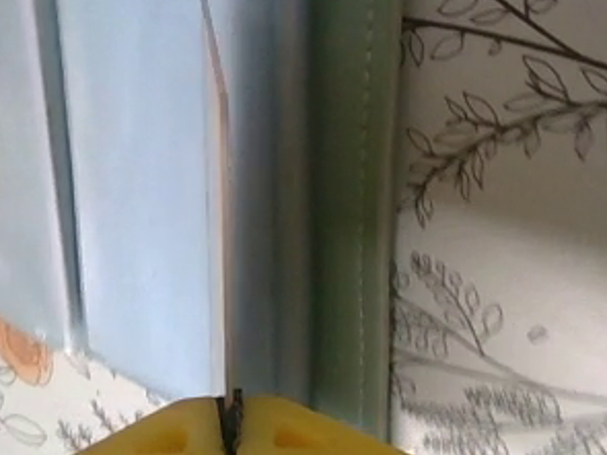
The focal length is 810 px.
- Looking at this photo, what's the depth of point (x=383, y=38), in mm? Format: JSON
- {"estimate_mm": 119}
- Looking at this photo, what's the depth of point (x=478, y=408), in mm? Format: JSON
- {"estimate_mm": 134}
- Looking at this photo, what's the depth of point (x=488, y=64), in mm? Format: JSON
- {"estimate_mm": 115}
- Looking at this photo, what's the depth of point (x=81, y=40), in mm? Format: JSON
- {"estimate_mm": 153}
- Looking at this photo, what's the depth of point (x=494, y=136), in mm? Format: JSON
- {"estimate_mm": 118}
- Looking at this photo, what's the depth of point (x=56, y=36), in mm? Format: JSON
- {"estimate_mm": 157}
